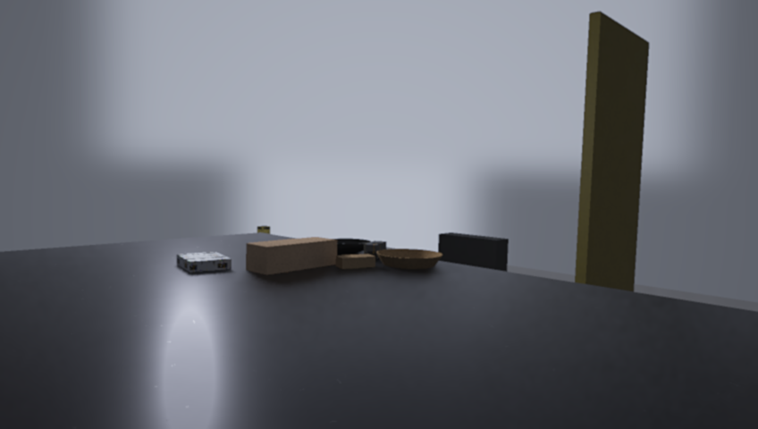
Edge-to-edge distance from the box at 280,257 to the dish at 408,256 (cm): 7.7 centimeters
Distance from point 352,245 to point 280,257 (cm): 24.4 centimeters
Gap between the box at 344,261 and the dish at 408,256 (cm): 1.4 centimeters
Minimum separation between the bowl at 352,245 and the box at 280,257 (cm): 8.6 centimeters
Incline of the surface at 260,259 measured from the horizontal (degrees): 90 degrees
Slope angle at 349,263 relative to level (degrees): 90 degrees
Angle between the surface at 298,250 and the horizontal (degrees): 90 degrees
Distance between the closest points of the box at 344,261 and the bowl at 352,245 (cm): 11.0 centimeters
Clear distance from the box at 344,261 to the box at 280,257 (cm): 1.4 centimeters
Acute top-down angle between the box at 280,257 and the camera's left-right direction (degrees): 49 degrees
